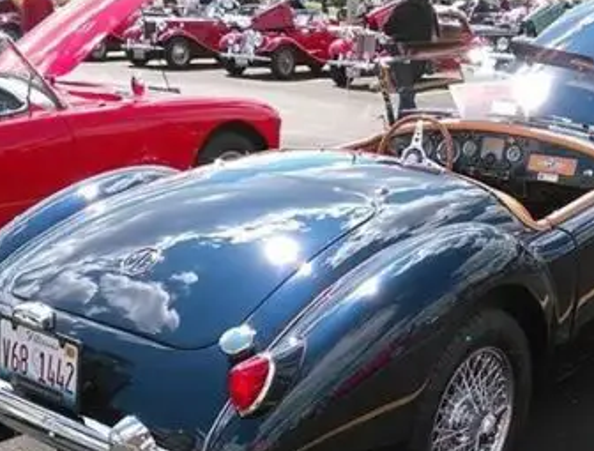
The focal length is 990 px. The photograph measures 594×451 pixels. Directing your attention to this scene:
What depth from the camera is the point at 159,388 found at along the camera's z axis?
8.43ft

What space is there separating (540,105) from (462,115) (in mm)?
341

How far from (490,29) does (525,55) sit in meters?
18.7

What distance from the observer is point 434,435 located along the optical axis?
2.80m

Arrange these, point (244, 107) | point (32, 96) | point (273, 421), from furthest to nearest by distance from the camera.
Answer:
1. point (244, 107)
2. point (32, 96)
3. point (273, 421)

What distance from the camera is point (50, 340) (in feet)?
9.11

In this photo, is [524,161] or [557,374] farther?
[524,161]

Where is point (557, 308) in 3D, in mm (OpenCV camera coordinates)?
(874, 277, 3255)

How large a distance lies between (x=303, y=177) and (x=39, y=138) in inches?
100

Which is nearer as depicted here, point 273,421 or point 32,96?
point 273,421

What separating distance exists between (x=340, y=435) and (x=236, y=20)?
1888 cm

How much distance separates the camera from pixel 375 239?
2.92m

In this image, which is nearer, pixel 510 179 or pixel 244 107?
pixel 510 179

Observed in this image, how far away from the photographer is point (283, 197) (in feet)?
10.7

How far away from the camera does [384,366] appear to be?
2.56m

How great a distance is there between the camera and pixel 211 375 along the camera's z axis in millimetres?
2538

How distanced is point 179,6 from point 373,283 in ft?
80.2

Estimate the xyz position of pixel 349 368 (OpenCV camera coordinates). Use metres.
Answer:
(0.13, 0.36, 2.50)

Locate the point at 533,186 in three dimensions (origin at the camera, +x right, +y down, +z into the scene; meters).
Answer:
(1.02, -0.17, 4.22)

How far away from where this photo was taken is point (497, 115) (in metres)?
4.33

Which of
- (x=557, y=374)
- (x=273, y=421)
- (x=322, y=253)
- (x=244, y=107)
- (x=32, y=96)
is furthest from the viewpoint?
(x=244, y=107)

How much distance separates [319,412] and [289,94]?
43.9 ft

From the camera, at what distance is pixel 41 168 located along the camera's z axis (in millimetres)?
5548
